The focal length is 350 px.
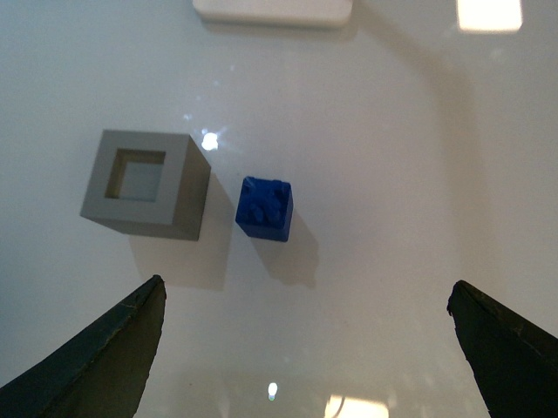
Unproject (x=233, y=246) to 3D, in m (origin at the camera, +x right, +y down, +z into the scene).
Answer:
(-0.042, 0.030, 0.320)

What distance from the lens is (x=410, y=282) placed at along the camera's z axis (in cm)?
30.2

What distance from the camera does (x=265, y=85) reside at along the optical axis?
0.370m

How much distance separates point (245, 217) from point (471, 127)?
25.1 cm

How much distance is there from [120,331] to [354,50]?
0.374 m

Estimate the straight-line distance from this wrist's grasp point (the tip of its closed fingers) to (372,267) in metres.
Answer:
0.223

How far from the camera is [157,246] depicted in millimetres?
324

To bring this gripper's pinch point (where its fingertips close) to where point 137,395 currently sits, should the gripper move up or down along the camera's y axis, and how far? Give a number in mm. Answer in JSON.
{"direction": "down", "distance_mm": 23}

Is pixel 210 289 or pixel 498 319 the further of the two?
pixel 210 289

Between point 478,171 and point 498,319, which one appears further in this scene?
point 478,171

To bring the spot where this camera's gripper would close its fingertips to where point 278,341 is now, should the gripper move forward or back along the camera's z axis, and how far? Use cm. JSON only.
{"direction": "forward", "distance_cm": 20.0}

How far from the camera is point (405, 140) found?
1.128ft

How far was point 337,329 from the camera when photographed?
0.978 ft

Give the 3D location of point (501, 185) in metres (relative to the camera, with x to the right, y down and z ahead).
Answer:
(0.210, -0.026, 0.325)

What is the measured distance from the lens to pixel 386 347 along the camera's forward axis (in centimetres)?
29.2

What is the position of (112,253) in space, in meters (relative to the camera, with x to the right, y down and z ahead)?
(-0.157, 0.038, 0.325)

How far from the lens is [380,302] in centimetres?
30.0

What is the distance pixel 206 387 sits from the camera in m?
0.297

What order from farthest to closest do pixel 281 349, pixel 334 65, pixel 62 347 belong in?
pixel 334 65
pixel 281 349
pixel 62 347

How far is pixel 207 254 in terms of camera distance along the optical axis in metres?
0.319

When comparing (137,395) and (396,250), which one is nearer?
(137,395)

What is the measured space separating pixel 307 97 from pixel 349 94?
43mm

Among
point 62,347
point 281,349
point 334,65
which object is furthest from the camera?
point 334,65

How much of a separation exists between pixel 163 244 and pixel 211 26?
0.251 m

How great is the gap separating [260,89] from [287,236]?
175 millimetres

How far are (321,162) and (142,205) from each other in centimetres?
17.1

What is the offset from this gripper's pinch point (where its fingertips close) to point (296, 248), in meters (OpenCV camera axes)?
(0.008, 0.010, 0.217)
